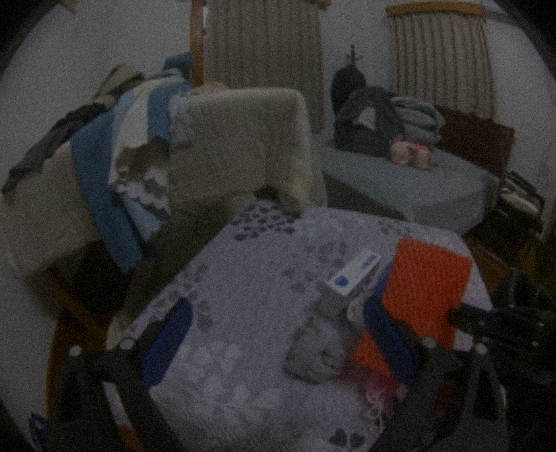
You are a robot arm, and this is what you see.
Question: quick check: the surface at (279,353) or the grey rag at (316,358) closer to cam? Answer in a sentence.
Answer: Pretty sure it's the grey rag at (316,358).

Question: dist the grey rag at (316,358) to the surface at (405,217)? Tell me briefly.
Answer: Roughly 61.2 centimetres.

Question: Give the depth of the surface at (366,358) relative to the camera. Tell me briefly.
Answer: Estimated at 16.3 centimetres.

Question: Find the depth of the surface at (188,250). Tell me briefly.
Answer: 121.6 centimetres, roughly.

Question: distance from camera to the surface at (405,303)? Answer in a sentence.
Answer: That's 17.9 centimetres.

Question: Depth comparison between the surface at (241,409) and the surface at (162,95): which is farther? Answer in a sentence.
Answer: The surface at (162,95) is further.

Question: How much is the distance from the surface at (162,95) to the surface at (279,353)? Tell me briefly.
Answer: Somewhere around 50.8 centimetres.

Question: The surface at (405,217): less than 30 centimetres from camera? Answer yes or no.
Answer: No

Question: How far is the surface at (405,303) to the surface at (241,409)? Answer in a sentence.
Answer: The distance is about 20.2 centimetres.

